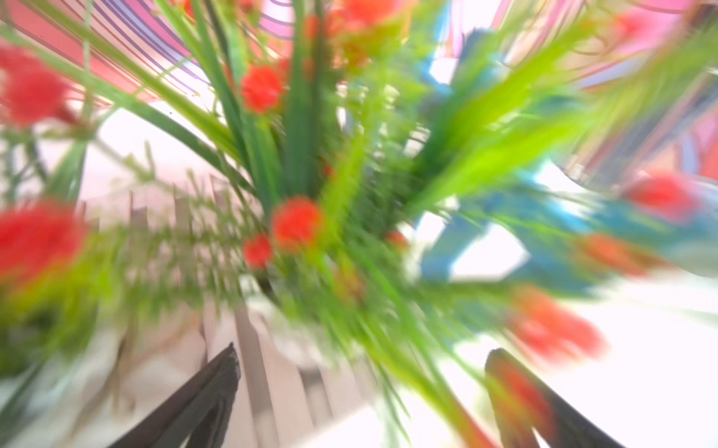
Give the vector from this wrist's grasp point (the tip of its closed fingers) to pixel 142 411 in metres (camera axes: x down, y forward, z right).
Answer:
(0.058, 0.056, -0.131)

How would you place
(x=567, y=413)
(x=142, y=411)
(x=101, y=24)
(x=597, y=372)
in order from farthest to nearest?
(x=101, y=24), (x=597, y=372), (x=142, y=411), (x=567, y=413)

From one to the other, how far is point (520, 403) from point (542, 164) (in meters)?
0.076

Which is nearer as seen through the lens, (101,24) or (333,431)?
(333,431)

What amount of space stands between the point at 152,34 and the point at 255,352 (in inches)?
13.82

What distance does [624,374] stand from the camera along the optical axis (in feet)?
0.662

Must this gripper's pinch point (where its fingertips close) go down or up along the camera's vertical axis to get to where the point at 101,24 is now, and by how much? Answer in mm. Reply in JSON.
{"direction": "up", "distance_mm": 246}

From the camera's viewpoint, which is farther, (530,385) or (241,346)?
(241,346)

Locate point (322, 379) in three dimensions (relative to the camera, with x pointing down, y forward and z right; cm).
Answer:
(10.1, 17.1, -2.5)

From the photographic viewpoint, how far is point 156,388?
15.7 cm

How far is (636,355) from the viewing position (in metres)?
0.211

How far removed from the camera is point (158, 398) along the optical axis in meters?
0.155

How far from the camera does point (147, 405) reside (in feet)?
0.502

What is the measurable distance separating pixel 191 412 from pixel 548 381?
237 millimetres

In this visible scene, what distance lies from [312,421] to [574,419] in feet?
0.489

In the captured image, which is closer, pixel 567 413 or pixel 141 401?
pixel 567 413

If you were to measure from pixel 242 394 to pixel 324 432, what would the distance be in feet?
0.187

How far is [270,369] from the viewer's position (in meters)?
0.169

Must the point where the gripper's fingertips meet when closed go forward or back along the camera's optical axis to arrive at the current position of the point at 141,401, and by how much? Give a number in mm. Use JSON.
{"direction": "forward", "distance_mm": 58}

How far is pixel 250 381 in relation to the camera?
16.4cm

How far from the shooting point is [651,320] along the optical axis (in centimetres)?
23.0

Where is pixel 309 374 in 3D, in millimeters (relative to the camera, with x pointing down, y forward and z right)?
(98, 171, -34)

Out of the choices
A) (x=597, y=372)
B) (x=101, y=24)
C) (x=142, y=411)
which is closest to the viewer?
(x=142, y=411)

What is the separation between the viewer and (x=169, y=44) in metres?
0.300

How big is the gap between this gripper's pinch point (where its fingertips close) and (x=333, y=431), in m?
0.100

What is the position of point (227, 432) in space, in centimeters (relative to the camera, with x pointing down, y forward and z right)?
(11.5, 14.5, -7.6)

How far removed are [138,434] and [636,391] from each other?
1.025 ft
